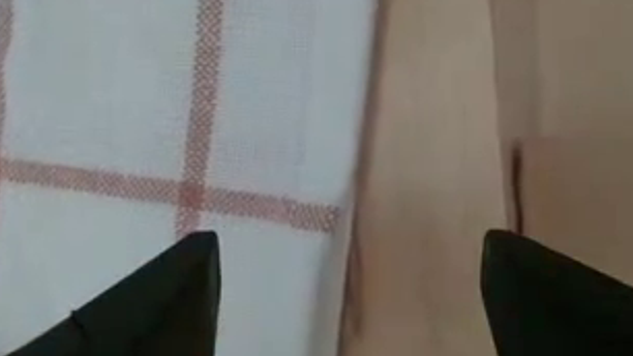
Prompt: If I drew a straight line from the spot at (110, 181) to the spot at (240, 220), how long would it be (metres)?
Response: ~0.042 m.

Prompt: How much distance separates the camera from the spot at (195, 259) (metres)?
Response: ~0.093 m.

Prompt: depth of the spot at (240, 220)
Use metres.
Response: ~0.178 m.

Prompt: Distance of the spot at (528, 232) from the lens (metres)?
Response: ~0.158 m.

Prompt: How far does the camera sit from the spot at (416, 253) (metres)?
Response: ~0.166 m.

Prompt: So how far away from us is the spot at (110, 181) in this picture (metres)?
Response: ~0.190 m.

